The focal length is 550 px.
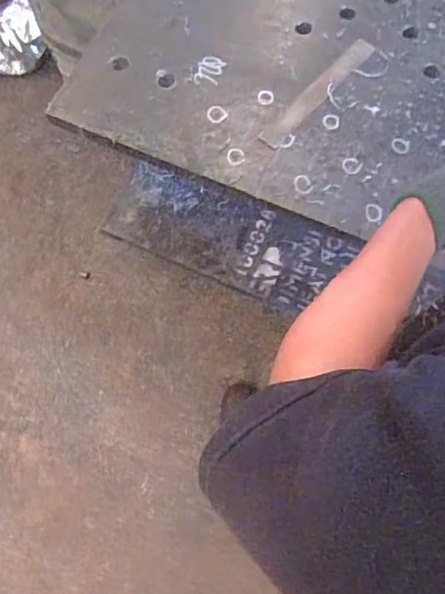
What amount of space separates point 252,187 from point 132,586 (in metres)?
1.028

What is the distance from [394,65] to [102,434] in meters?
1.034

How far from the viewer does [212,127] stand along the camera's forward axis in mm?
776

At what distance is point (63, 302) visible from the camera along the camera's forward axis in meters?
1.501

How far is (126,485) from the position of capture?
4.449 ft

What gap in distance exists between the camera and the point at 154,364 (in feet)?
4.739

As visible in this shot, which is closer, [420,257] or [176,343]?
[420,257]

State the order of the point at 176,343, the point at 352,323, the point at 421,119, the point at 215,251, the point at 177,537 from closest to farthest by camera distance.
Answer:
the point at 352,323 < the point at 421,119 < the point at 215,251 < the point at 177,537 < the point at 176,343

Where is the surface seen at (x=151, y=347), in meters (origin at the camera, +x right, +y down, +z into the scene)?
(-0.190, 0.134, 1.460)

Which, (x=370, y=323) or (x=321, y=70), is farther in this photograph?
(x=321, y=70)

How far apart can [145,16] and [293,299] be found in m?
0.559

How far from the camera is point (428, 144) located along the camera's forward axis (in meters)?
0.767

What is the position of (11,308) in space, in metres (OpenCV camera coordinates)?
(-0.581, 0.030, 1.501)

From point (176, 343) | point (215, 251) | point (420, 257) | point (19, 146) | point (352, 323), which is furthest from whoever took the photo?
point (19, 146)

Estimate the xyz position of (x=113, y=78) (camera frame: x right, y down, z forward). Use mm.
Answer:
(-159, -319, 802)

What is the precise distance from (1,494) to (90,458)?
0.244 metres

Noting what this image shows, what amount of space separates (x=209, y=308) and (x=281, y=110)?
2.565ft

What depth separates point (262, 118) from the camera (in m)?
0.780

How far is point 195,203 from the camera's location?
1.136 meters

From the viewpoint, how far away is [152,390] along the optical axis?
1421mm

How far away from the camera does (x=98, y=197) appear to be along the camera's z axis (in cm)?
163.8

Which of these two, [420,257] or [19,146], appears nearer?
[420,257]

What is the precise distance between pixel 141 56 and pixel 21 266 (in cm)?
89.2
